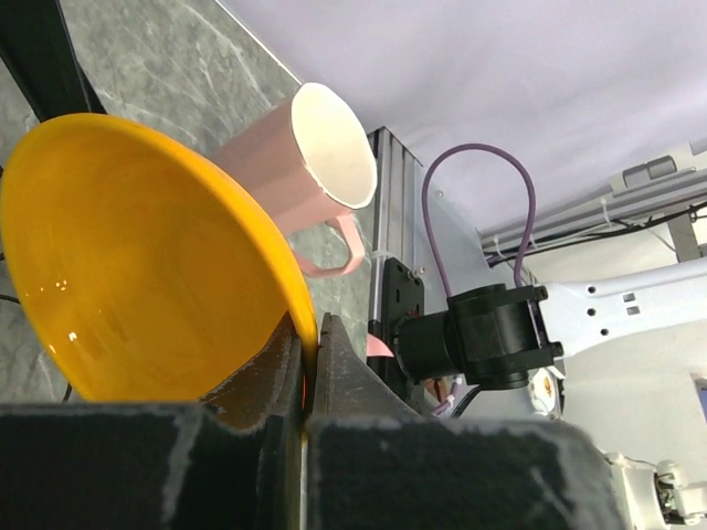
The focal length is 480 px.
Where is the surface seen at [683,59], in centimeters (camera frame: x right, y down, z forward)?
(35.7, -22.4, 52.6)

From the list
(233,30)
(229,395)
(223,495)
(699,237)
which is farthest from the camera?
(699,237)

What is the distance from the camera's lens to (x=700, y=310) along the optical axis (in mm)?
369

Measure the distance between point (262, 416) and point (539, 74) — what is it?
1.887 ft

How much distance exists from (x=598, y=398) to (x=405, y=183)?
2.10 meters

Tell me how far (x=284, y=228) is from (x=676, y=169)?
0.61 metres

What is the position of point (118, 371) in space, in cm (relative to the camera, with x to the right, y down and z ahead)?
(-8.8, 4.0, 17.5)

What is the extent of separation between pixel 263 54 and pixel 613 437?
2.33 metres

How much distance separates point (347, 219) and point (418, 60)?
309 millimetres

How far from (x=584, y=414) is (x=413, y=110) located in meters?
2.15

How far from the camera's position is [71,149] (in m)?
0.14

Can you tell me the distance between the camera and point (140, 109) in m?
0.33

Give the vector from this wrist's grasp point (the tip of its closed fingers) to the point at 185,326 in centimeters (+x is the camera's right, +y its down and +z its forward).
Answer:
(-5.1, 0.4, 2.5)

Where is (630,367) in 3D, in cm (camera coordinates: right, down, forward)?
(120.5, 44.6, 210.5)

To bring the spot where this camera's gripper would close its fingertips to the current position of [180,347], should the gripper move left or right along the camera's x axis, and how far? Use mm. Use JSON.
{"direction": "left", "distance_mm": 53}

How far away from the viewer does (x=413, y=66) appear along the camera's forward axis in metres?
0.54

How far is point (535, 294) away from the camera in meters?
0.39

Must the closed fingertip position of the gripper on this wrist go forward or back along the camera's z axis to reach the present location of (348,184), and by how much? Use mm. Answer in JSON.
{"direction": "forward", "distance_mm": 177}

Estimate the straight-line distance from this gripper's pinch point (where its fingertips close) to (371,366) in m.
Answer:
0.32

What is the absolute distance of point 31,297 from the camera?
0.17m

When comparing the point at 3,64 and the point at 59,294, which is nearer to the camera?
the point at 59,294

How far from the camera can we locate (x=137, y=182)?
0.486ft

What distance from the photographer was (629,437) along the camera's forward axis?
83.87 inches

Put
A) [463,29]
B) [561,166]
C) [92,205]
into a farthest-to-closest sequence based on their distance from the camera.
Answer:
[561,166], [463,29], [92,205]

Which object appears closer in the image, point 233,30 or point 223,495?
point 223,495

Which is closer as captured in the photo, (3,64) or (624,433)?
(3,64)

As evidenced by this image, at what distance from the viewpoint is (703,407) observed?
6.893ft
